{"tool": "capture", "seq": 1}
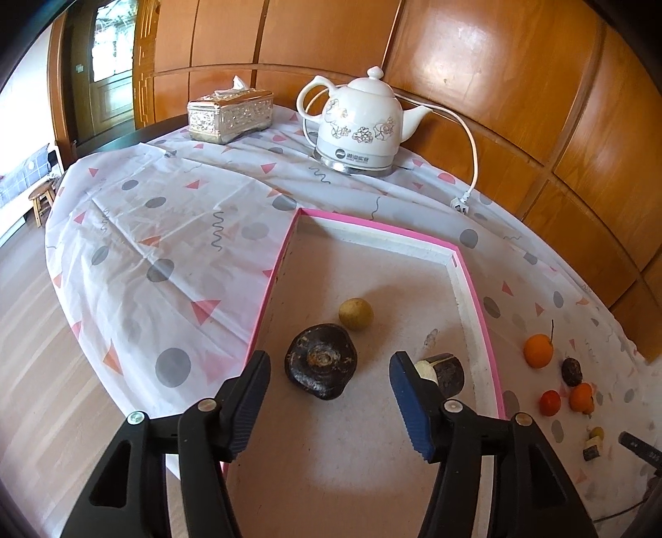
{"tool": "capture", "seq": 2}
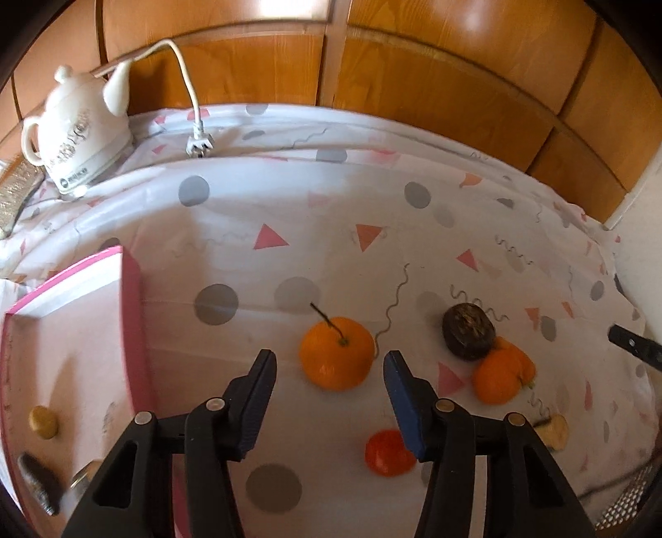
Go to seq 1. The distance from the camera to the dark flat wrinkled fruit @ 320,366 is 6.0 inches.
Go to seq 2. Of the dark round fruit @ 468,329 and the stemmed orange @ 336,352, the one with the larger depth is the dark round fruit.
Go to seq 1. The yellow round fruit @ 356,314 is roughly 1.1 inches across.
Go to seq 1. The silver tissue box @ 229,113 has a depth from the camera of 15.1 inches.
